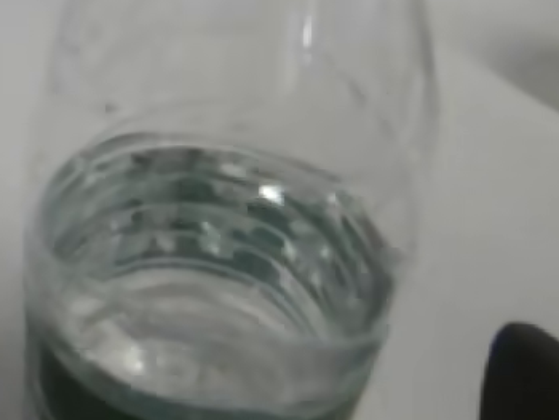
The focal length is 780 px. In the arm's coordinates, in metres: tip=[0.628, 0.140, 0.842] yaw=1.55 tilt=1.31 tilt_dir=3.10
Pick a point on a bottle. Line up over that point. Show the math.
Bottle: at (233, 131)
Spot straight below the gripper: below the image
Gap right in the image ~ 0.022 m
Gap up in the image ~ 0.170 m
Image right, in the arm's axes = (cos(yaw), sin(yaw)) = (cos(1.55), sin(1.55)) = (0.021, 1.000)
Image up, in the arm's axes = (-sin(yaw), cos(yaw)) = (-1.000, 0.021)
Move = gap right * image right + gap up * image up = 0.022 * (0.021, 1.000) + 0.170 * (-1.000, 0.021) = (-0.170, 0.026) m
New position = tip + move = (0.628, 0.140) + (-0.170, 0.026) = (0.458, 0.166) m
Distance to move = sqrt((-0.170)**2 + 0.026**2) = 0.172 m
Already lined up (within 0.02 m)? 0.172 >= 0.02, so no
